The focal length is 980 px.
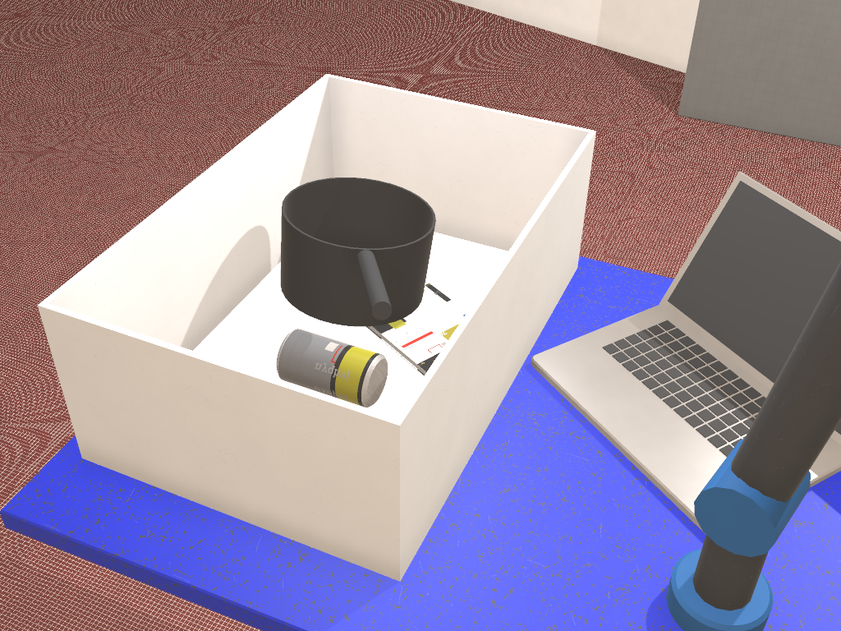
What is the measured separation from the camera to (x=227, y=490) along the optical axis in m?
1.026

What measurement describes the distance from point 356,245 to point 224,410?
507 millimetres

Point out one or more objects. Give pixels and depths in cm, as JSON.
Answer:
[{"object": "pot", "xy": [337, 269], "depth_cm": 120.7}]

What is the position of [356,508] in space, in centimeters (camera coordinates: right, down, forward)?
(-6.2, 18.6, 94.9)

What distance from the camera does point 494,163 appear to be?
1.368 meters

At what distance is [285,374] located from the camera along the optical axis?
3.872 ft

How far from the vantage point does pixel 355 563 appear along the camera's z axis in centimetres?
100.4

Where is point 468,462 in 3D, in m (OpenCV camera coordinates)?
(0.055, 0.168, 1.117)

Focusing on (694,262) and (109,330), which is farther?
(694,262)

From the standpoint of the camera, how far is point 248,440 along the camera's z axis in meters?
0.960

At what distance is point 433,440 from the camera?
962 millimetres

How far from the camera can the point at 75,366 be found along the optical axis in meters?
1.013

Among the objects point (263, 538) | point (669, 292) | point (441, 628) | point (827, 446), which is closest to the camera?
point (441, 628)

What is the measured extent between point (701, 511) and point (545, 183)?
0.611 m

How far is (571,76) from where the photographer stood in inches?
139.10

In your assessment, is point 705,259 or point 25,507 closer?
point 25,507

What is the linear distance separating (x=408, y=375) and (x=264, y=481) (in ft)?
0.965

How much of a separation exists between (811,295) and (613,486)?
34.2cm
